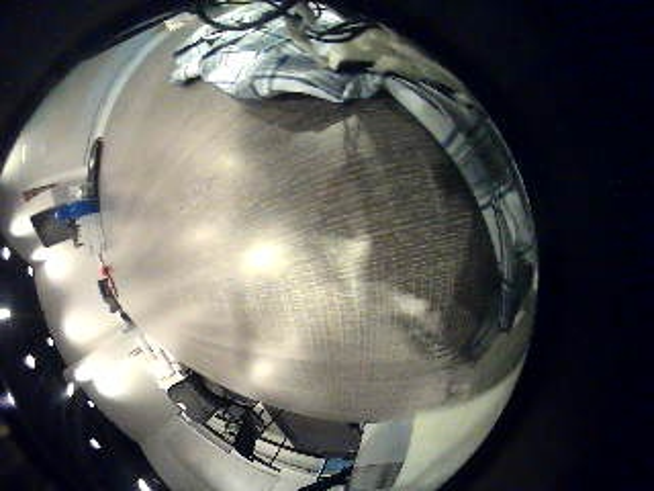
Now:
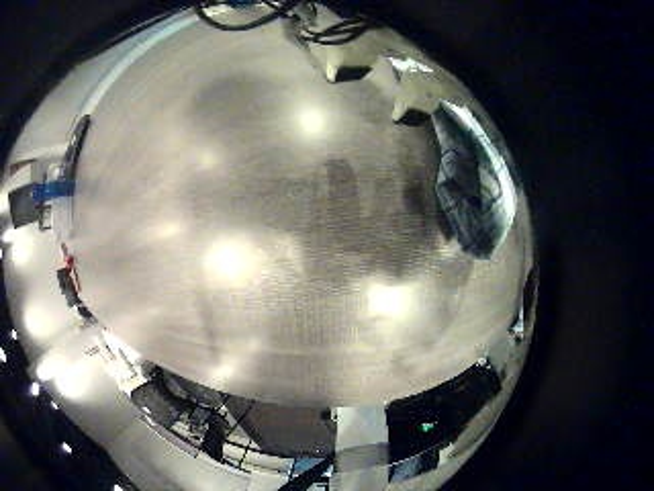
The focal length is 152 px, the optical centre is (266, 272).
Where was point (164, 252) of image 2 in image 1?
[188, 256]
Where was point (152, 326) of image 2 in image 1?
[186, 330]
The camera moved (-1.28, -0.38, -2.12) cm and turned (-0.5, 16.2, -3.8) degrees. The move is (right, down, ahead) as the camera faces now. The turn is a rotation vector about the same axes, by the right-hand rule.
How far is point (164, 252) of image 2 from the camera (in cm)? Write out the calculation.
Same point in image 1: (188, 256)
Lens distortion: too large to triangulate
Estimated depth ≈ 14.6 cm
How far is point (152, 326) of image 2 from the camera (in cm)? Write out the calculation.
Same point in image 1: (186, 330)
Lens distortion: too large to triangulate
Estimated depth ≈ 20.2 cm
